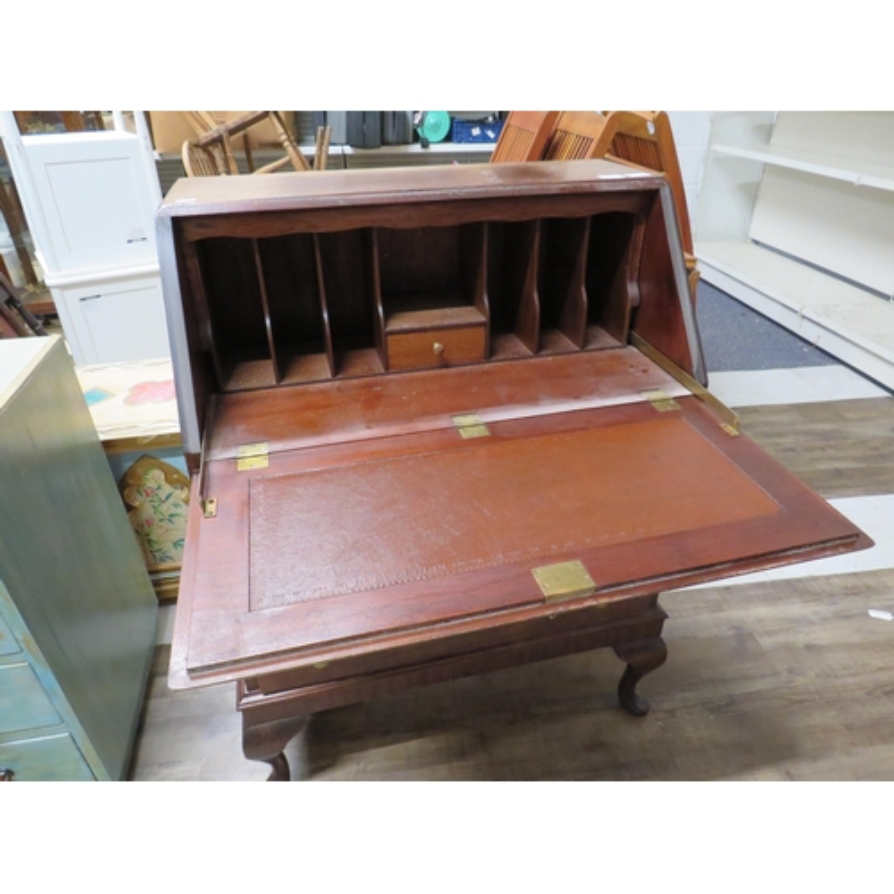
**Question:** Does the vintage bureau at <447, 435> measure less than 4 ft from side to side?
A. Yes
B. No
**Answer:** A. Yes

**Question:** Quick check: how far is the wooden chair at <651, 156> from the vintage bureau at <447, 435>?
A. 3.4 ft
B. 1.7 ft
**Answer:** A. 3.4 ft

